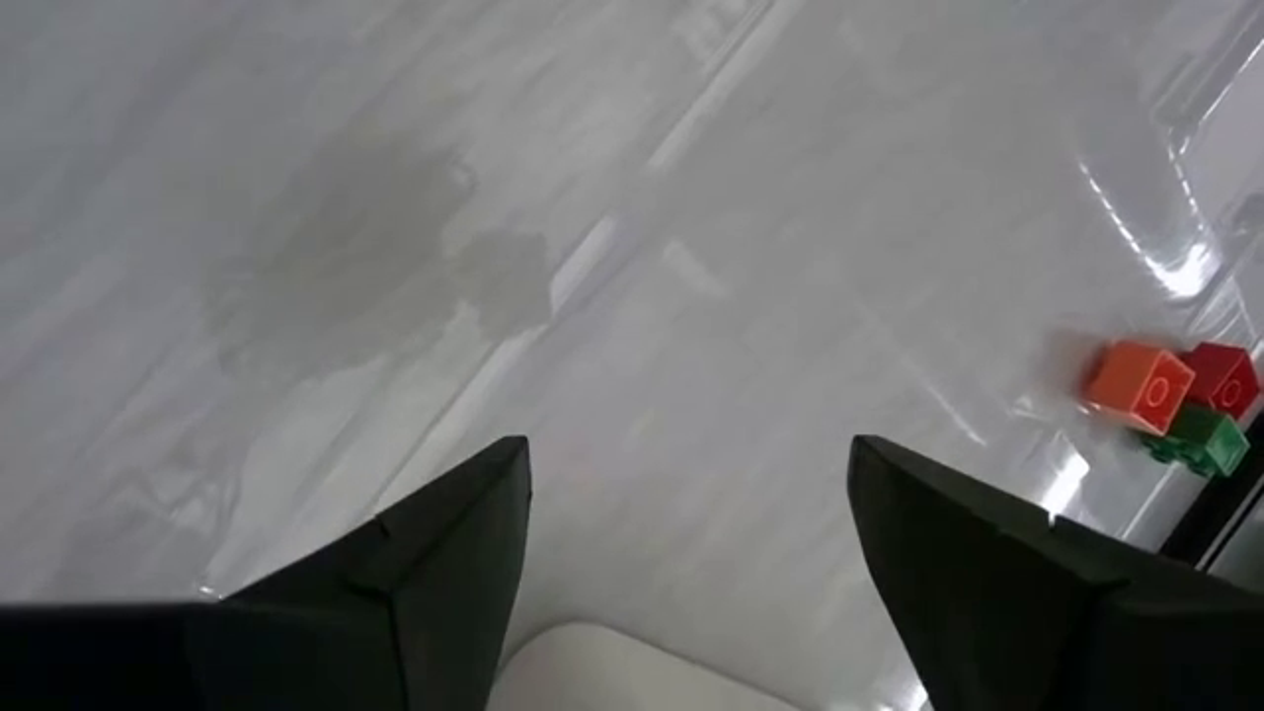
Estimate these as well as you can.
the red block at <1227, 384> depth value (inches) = 12
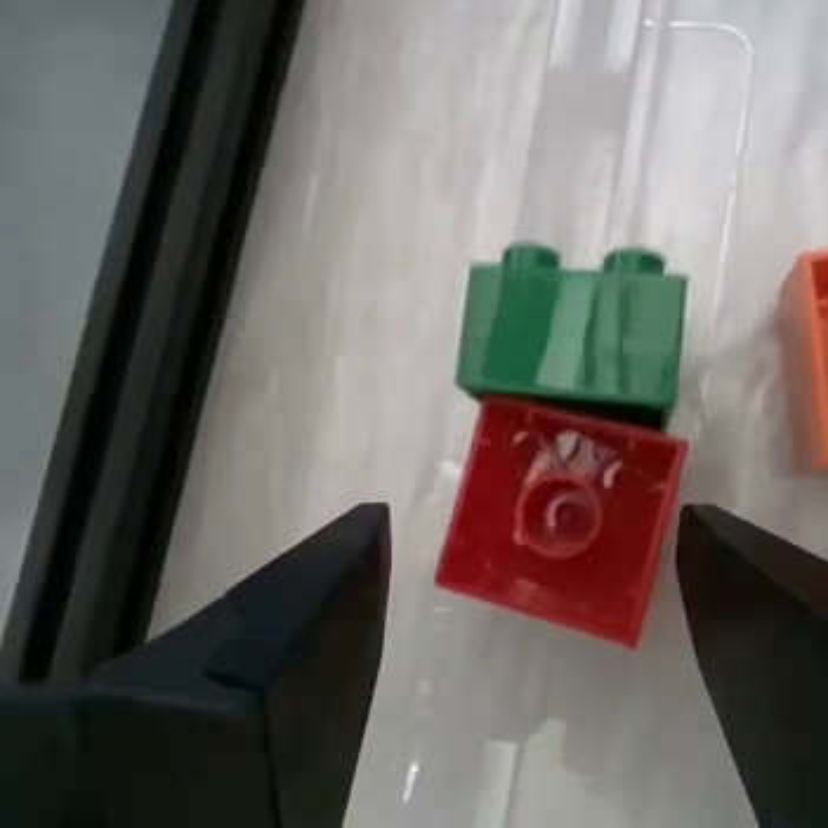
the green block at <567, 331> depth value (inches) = 5
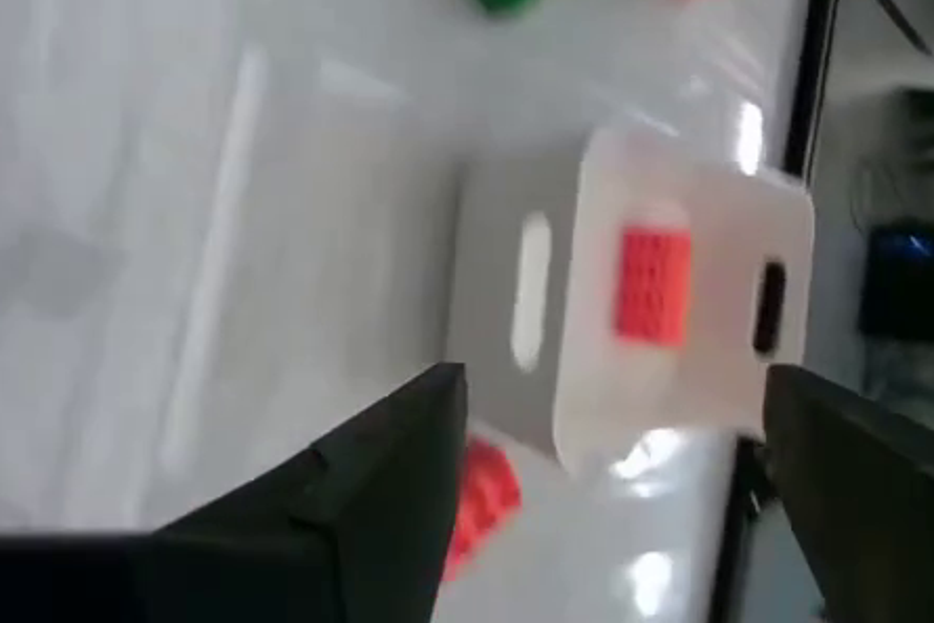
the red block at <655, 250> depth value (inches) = 15
